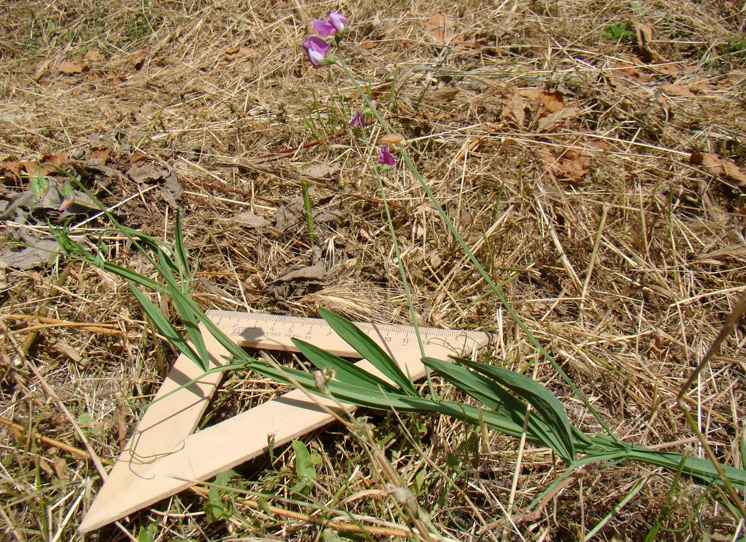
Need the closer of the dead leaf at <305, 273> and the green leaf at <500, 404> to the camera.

The green leaf

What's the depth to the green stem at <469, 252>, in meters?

0.269 meters

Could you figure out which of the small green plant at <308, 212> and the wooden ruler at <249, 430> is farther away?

The small green plant

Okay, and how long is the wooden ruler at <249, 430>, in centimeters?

24.4 centimeters

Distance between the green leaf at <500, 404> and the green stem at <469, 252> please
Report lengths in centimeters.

7.3 centimeters

